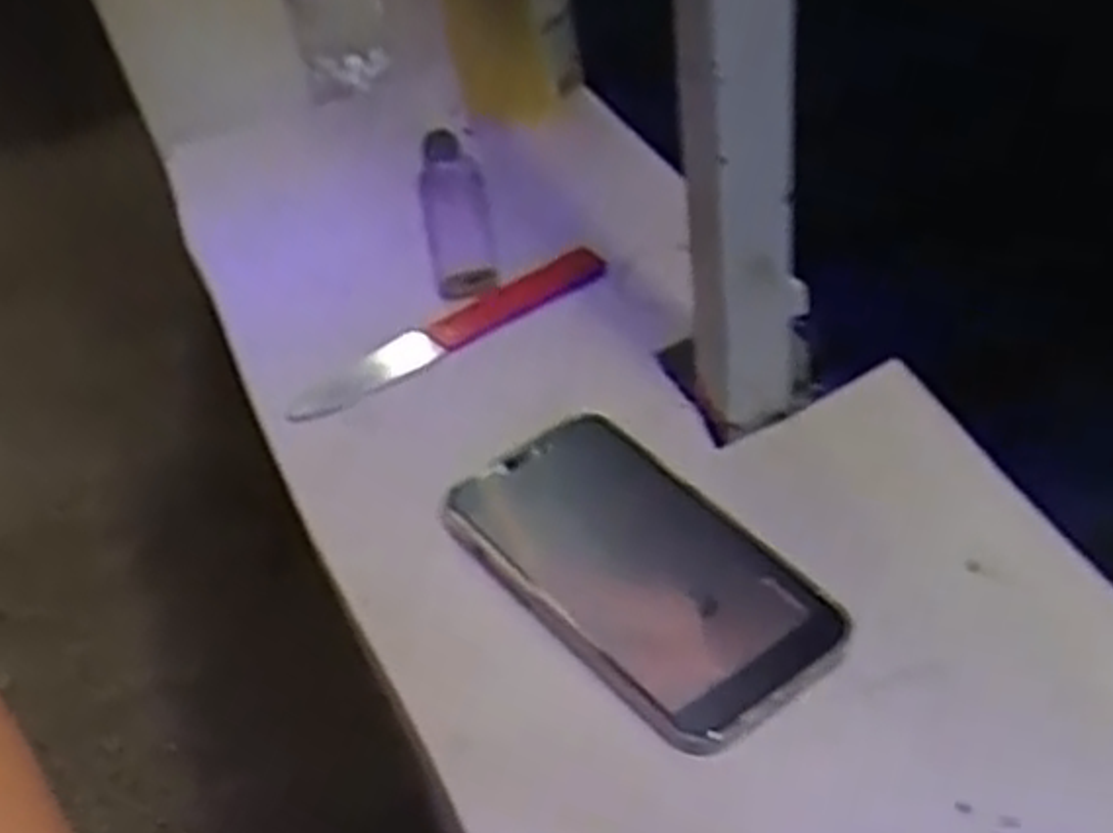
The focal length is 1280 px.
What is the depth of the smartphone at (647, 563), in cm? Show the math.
Edge pixels: (512, 451), (784, 703)
True size parallel to the image plane: about 14.1 cm
Size in pixels = sqrt((784 - 512)^2 + (703 - 451)^2) = 371 px
Depth = focal length * true size / size in pixels = 1280 * 14.1 / 371 = 48.6 cm
